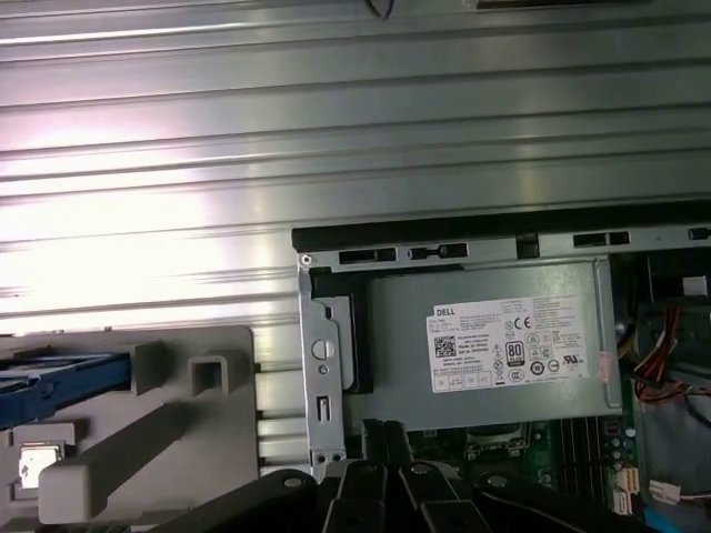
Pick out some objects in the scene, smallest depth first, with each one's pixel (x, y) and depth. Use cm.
blue plastic part: [31, 388], 23.1 cm
green circuit board: [526, 450], 34.9 cm
small metal chip: [33, 458], 35.0 cm

